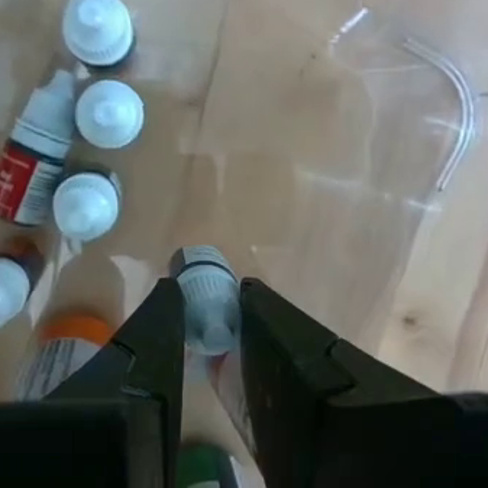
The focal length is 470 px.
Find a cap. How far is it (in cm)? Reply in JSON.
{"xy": [110, 106], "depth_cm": 11.9}
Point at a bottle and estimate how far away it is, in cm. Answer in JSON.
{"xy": [29, 167], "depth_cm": 13.6}
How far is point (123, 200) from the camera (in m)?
0.16
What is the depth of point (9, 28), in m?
0.15
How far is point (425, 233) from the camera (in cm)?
17.5
